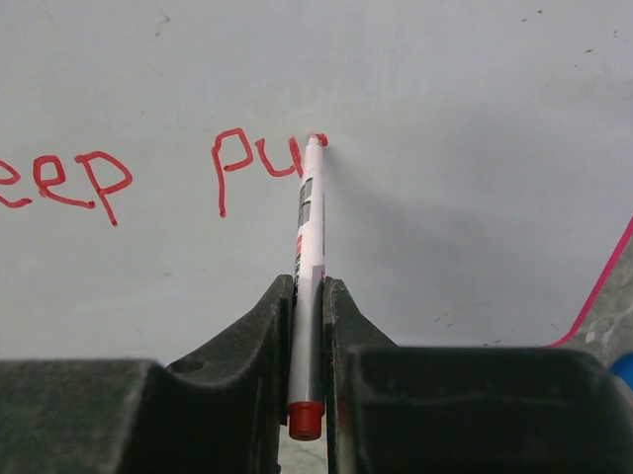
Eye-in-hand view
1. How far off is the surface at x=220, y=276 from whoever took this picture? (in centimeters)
From where the picture was taken, the surface at x=220, y=276 is about 25.0 centimeters away.
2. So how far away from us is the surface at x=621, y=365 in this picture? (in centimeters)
The depth of the surface at x=621, y=365 is 35.9 centimeters.
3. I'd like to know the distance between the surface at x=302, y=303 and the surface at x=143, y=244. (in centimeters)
The direct distance between the surface at x=302, y=303 and the surface at x=143, y=244 works out to 13.2 centimeters.
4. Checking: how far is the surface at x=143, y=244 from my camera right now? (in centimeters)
The range from the camera to the surface at x=143, y=244 is 22.8 centimeters.
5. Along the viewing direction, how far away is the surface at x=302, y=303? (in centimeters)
From where the picture was taken, the surface at x=302, y=303 is about 12.9 centimeters away.
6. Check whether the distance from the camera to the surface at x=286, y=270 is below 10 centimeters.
No.
